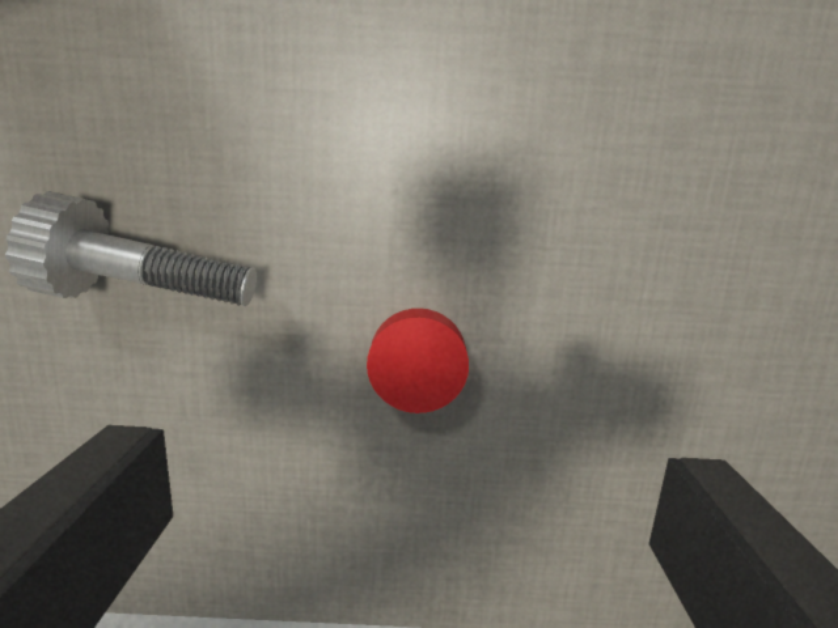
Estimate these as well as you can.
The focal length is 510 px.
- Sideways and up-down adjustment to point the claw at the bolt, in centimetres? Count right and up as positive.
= -12.6, 3.1
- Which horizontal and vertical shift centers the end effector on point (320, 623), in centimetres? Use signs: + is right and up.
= -5.3, -16.9
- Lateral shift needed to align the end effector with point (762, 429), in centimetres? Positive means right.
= 15.5
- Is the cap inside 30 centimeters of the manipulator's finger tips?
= yes
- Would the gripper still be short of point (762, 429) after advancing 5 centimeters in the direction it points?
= yes
